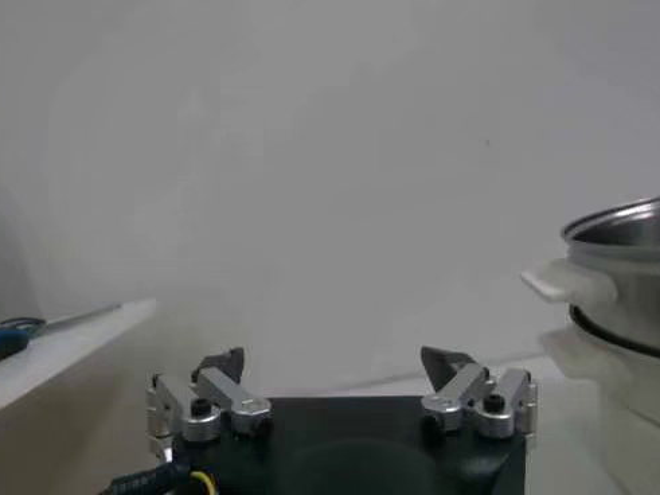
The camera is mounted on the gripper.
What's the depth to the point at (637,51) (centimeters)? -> 60.9
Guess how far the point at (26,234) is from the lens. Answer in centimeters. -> 72.0
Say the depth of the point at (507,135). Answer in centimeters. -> 63.7
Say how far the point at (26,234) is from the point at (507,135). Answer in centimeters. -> 78.2
